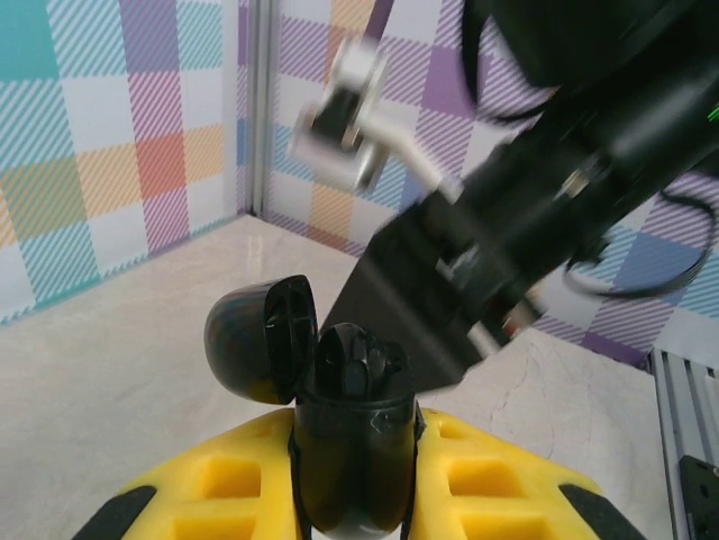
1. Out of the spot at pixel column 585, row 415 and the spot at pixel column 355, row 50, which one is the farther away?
The spot at pixel column 585, row 415.
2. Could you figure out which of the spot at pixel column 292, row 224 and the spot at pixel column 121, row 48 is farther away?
The spot at pixel column 292, row 224.
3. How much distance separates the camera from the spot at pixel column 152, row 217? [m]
0.685 m.
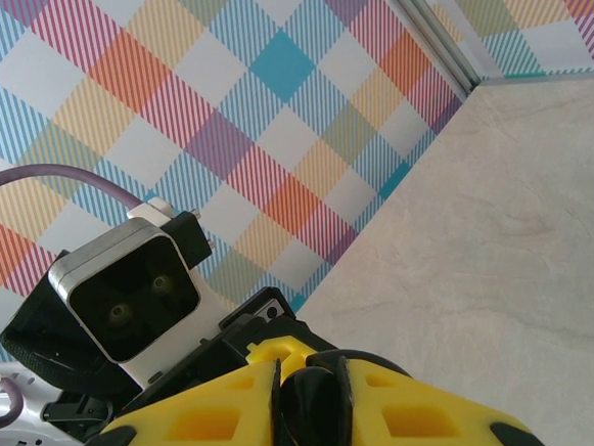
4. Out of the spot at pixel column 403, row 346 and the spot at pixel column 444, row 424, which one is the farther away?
The spot at pixel column 403, row 346.
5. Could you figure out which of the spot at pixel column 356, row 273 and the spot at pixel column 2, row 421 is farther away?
The spot at pixel column 356, row 273.
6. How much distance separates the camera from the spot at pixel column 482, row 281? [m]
0.496 m.
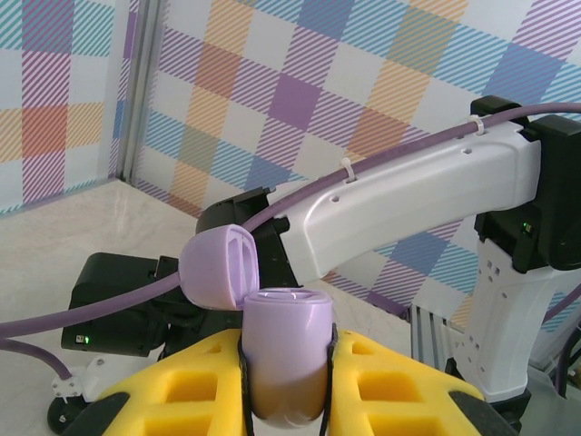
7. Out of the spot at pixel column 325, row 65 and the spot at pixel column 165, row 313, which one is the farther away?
The spot at pixel column 325, row 65.
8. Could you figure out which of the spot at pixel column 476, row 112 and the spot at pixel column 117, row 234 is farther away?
The spot at pixel column 117, row 234.
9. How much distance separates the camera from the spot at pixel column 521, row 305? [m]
0.322 m.
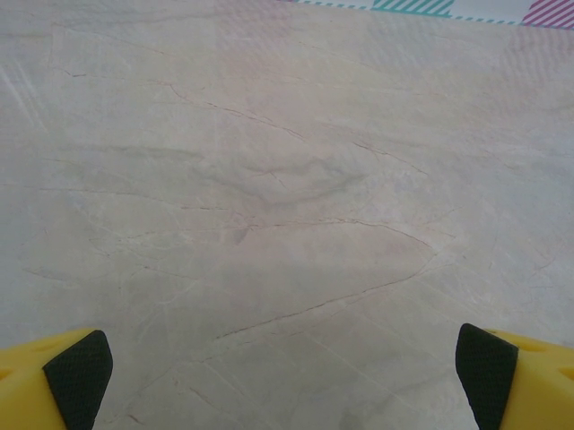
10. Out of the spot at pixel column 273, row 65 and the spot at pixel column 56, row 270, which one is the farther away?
The spot at pixel column 273, row 65.
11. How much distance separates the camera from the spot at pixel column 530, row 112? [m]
0.274 m.
